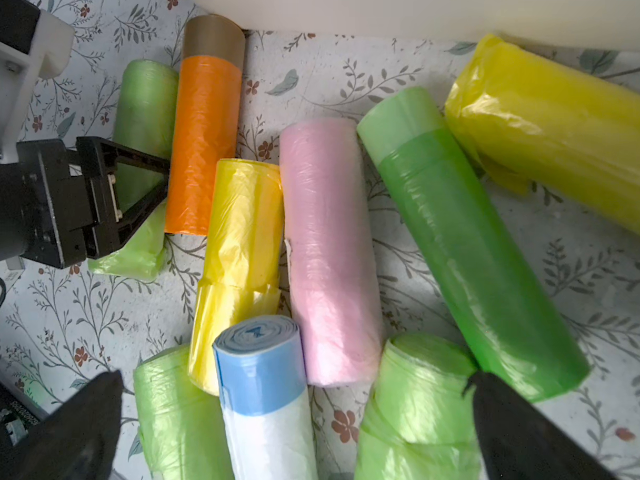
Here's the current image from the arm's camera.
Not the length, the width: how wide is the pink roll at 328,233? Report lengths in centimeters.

Around 4.6 cm across.

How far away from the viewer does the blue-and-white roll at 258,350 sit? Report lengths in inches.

Maybe 6.8 in.

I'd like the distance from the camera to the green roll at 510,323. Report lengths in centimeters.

Estimated at 15.5 cm.

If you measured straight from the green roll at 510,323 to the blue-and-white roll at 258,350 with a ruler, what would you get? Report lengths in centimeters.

Straight line: 11.6 cm.

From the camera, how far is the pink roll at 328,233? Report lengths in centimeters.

That's 18.8 cm.

